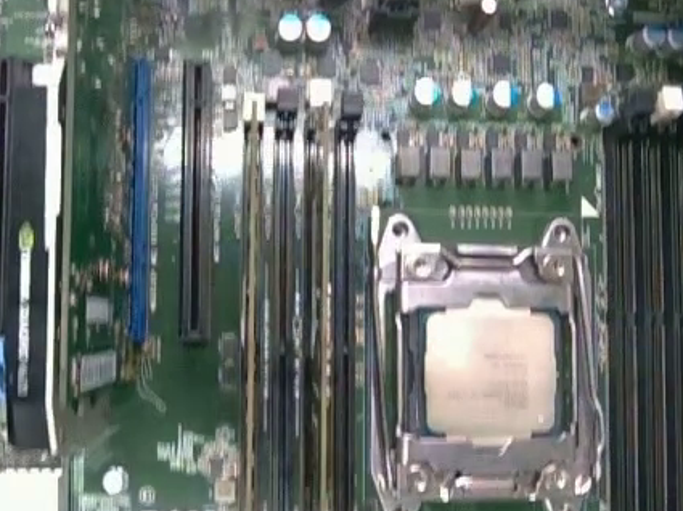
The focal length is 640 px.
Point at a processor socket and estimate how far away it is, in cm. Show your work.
Pixel: (482, 405)
Endpoints: (482, 246), (487, 498)
Span in the image = √((487 − 482)² + (498 − 246)²) = 252 px
Actual span ≈ 8.3 cm
Depth = focal length × actual span ÷ span in the image = 640 × 8.3 ÷ 252 = 21.1 cm
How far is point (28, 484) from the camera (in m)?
0.196
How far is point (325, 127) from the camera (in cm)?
20.6
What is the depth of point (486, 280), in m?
0.209
